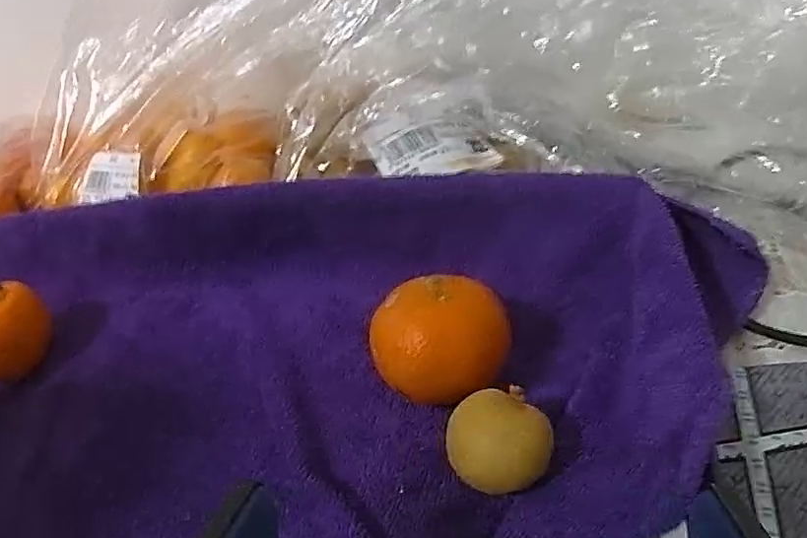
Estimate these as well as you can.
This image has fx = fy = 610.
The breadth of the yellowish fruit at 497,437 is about 2.7 cm.
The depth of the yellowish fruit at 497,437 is 14.9 cm.
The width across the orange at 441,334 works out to 4.2 cm.
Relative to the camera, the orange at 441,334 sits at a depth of 16.8 cm.
